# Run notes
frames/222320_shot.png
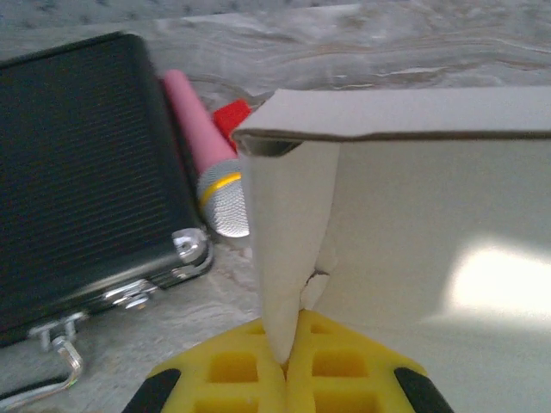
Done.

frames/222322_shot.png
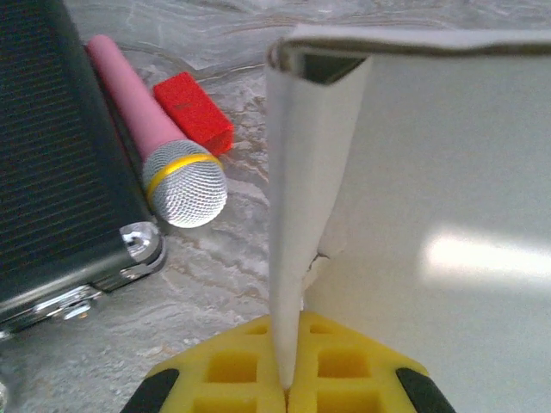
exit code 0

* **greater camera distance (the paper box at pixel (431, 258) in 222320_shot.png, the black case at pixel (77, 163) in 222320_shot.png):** black case
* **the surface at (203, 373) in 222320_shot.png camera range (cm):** 6.3
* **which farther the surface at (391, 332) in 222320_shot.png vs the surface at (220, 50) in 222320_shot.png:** surface at (220, 50) in 222320_shot.png
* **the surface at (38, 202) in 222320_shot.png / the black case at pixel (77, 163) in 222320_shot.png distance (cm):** 3.3
